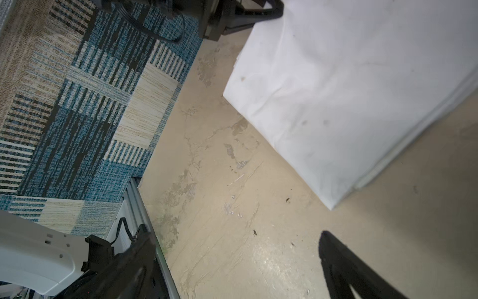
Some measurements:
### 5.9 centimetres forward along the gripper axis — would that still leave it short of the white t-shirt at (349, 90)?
yes

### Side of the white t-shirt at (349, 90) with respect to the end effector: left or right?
right

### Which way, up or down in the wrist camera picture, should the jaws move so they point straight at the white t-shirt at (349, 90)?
up

